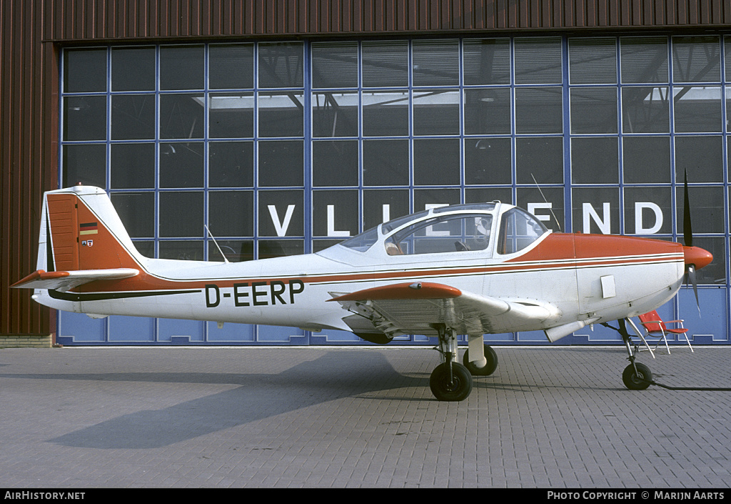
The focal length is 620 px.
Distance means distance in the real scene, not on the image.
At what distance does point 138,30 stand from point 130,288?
703cm

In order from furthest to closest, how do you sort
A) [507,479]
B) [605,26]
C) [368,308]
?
[605,26] > [368,308] > [507,479]

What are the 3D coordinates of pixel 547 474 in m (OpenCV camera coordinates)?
(1.23, 1.49, 4.17)

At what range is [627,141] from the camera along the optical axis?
12.5 m

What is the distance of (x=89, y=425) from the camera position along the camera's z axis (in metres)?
5.83

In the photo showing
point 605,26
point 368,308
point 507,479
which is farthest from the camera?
point 605,26

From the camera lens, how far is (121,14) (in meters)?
13.0

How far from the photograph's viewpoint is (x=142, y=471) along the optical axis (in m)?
4.27

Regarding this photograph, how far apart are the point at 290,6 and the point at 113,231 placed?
662 cm

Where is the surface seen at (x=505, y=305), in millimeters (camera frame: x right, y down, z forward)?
(1463, 558, 6461)

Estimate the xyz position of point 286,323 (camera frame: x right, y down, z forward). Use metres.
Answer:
(-1.02, 0.92, 8.02)

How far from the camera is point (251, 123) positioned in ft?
42.6

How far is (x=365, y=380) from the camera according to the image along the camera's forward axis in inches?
332

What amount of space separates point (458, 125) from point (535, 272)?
6.31 metres

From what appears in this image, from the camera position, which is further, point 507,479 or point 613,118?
point 613,118

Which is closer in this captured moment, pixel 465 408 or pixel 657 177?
pixel 465 408

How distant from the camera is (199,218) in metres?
12.9

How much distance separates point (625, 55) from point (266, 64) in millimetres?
7413

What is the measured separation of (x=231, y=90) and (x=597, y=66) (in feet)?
24.9

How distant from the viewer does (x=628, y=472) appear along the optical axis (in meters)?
4.16

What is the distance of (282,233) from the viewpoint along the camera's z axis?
41.9 feet

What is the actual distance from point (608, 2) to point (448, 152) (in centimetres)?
435
